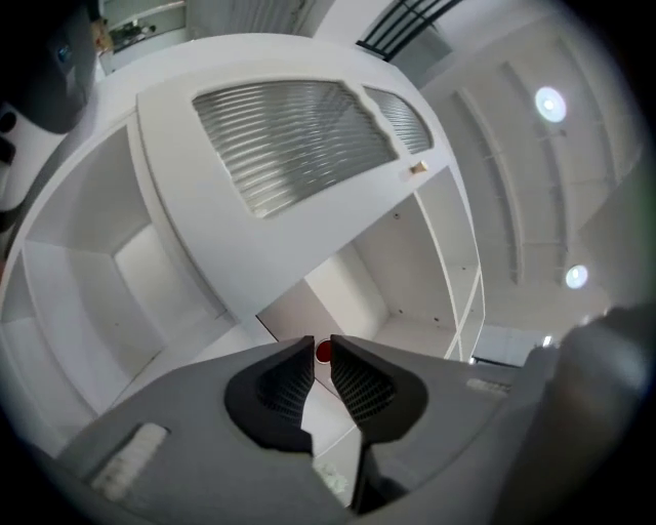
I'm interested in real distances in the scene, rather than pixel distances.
direct distance pixel <293, 151>–pixel <276, 155> - 2.1 cm
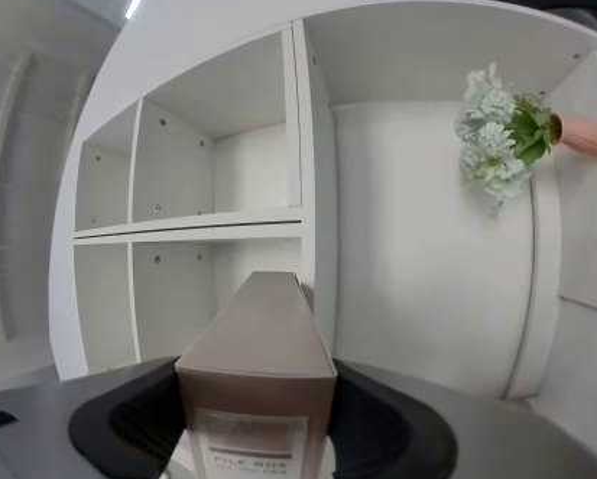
direct distance pixel <156, 382>–pixel <72, 368> - 203.3 cm
